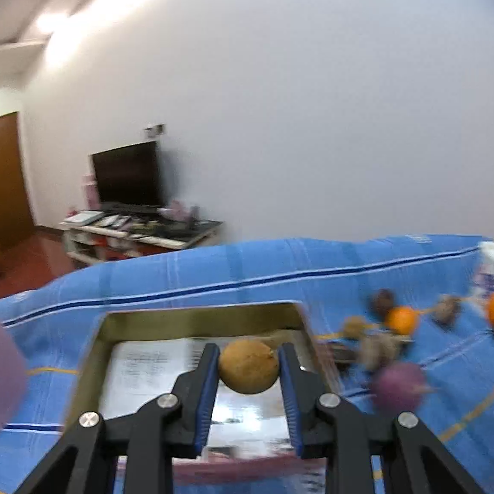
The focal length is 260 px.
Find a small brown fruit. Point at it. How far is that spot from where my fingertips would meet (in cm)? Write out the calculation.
Where the fingertips would meet: at (248, 354), depth ≈ 13.1 cm
Small brown fruit: at (247, 364), depth ≈ 10.4 cm
Forward = object depth - fingertip depth = 10.4 - 13.1 = -2.7 cm
Right of the fingertips ≈ 0.0 cm
Down from the fingertips ≈ -0.3 cm
Total distance = √(forward² + right² + down²) = √((-2.7)² + 0.0² + (-0.3)²) = 2.7 cm
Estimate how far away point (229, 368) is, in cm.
10.4
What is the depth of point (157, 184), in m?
1.479
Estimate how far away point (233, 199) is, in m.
1.457
